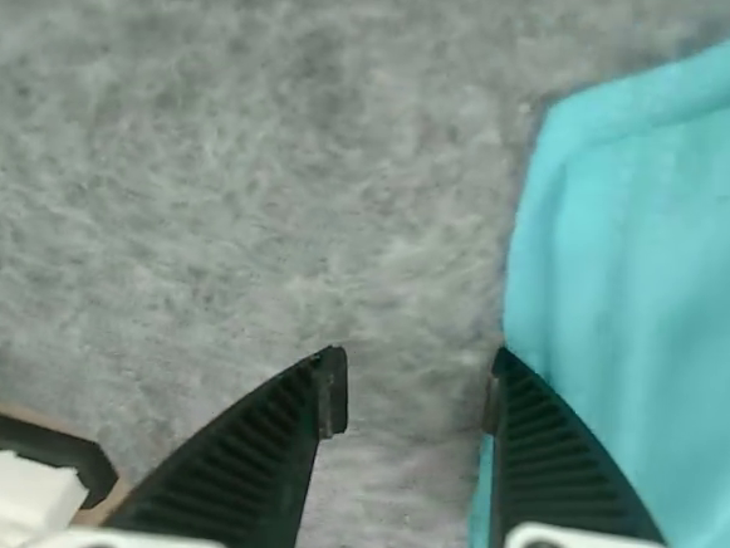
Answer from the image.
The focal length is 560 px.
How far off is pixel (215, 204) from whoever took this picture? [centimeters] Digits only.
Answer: 10.9
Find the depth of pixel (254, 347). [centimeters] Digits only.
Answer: 12.5
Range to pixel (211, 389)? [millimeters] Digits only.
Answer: 132
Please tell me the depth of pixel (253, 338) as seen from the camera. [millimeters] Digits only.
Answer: 124
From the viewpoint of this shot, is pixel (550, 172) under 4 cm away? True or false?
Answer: False
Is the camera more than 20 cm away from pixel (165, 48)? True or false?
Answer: False
